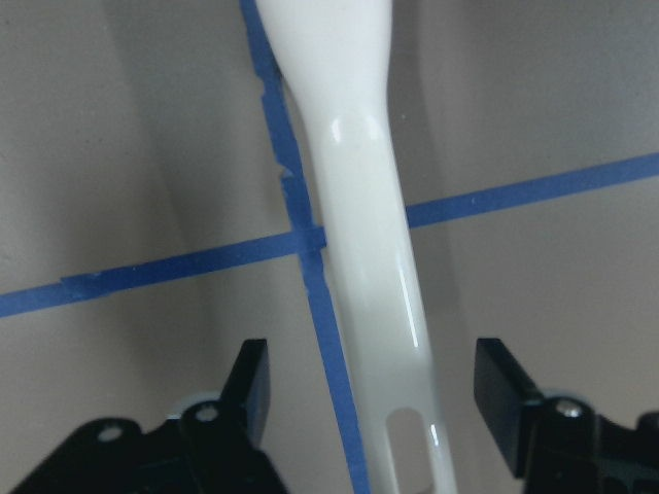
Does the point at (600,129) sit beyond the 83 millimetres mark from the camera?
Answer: Yep.
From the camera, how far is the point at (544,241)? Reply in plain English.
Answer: I'd estimate 210 millimetres.
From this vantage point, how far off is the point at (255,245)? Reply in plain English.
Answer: It's 200 millimetres away.
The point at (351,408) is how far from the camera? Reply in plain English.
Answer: Around 228 millimetres.
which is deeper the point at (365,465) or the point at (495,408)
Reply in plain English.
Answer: The point at (365,465) is deeper.
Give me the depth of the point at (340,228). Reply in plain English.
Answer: Its depth is about 140 millimetres.
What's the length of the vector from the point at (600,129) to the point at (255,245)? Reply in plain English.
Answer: It's about 150 millimetres.
